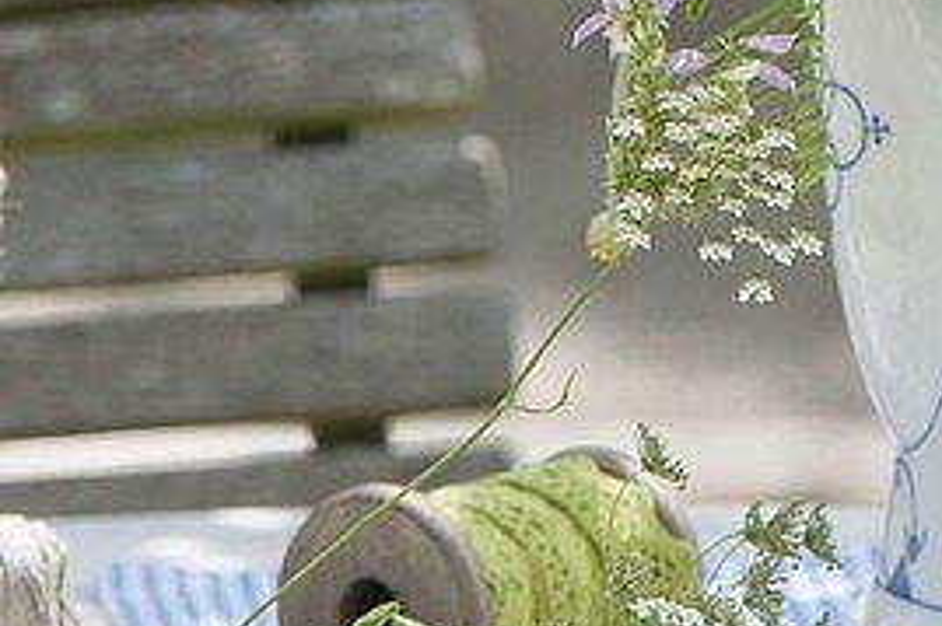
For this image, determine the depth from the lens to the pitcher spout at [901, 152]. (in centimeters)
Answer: 179.4
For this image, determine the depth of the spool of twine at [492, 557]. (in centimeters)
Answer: 182.6
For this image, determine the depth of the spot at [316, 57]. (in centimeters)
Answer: 241.0
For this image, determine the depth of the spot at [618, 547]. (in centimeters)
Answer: 185.4
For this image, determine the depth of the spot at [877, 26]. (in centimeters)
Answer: 179.3
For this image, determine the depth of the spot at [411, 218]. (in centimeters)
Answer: 239.5
